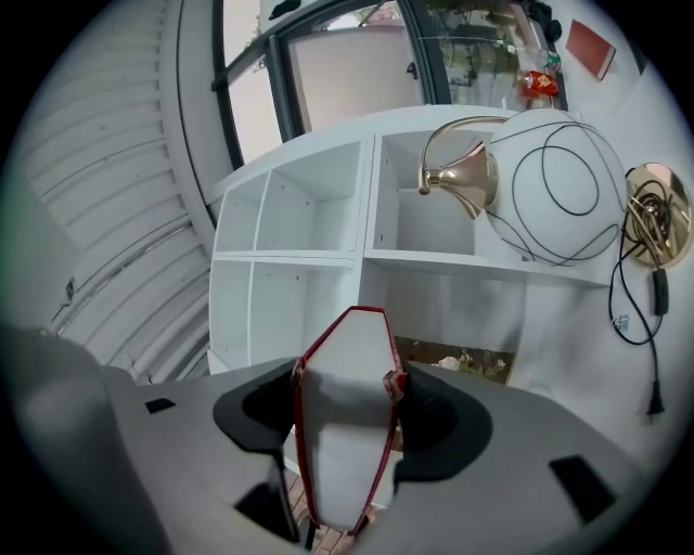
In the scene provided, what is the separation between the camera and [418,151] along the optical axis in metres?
0.325

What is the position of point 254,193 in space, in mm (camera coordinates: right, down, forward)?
(-410, -364, 609)

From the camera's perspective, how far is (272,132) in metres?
0.970

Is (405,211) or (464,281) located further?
(464,281)

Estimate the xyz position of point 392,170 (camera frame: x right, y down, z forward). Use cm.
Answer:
(11.7, -28.9, 39.2)

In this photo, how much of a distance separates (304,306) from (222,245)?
44.9 cm

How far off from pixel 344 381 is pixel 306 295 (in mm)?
597

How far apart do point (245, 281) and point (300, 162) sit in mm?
592

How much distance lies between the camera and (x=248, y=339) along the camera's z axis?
44.5 centimetres

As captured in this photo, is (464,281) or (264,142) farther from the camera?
(264,142)

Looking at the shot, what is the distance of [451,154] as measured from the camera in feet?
1.009

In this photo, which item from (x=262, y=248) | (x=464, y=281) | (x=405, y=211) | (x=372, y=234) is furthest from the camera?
(x=464, y=281)

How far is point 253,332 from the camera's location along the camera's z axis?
1.489ft

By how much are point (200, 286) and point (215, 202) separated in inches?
33.52

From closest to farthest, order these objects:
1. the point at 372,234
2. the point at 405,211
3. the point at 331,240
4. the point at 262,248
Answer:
the point at 372,234, the point at 262,248, the point at 405,211, the point at 331,240

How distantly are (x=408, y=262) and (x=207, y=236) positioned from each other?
1.677m

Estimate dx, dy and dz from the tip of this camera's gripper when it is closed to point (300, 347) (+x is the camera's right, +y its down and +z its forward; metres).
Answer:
(-0.197, 0.247, 0.547)

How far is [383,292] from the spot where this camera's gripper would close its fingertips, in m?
0.378

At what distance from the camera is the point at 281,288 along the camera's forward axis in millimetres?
549

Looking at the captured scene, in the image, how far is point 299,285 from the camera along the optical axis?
0.631 metres

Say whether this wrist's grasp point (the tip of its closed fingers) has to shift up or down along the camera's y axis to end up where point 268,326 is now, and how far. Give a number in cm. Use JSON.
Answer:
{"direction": "down", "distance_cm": 11.3}

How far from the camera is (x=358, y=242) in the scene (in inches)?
11.96

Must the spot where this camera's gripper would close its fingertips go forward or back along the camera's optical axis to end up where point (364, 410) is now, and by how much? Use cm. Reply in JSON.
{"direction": "back", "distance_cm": 2.4}

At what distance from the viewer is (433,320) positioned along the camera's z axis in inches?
35.60

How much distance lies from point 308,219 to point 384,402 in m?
0.665

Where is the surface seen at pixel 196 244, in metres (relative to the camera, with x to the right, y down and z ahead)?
(-1.503, -0.325, 1.262)

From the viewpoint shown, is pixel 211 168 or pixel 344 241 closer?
pixel 344 241
